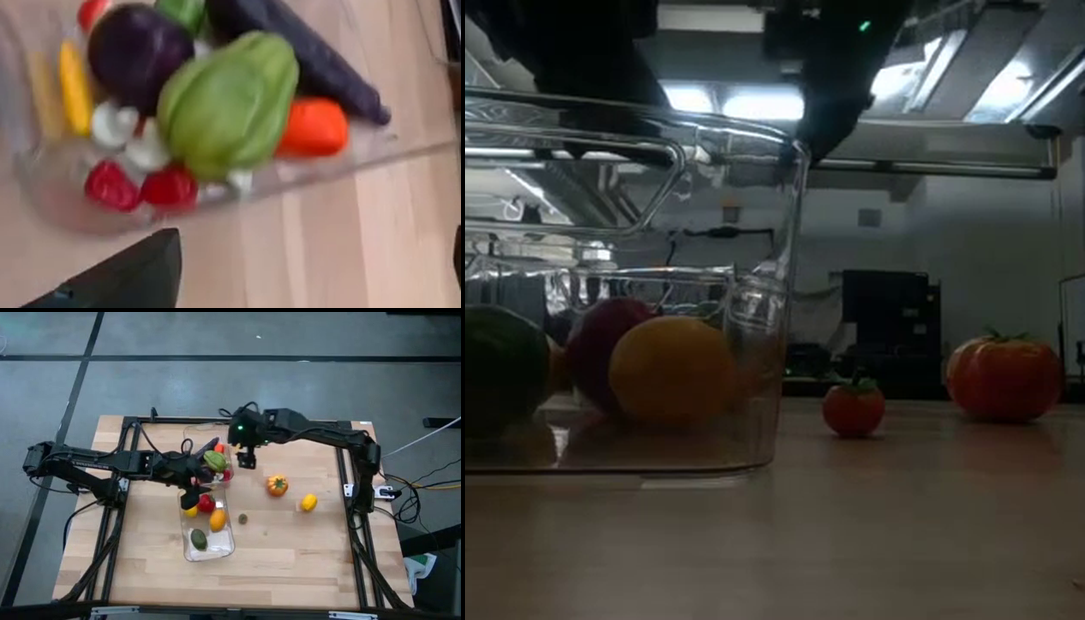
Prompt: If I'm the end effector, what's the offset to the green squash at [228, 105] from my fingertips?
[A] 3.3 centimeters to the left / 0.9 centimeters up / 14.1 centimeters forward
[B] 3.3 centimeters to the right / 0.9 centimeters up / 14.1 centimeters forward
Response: A

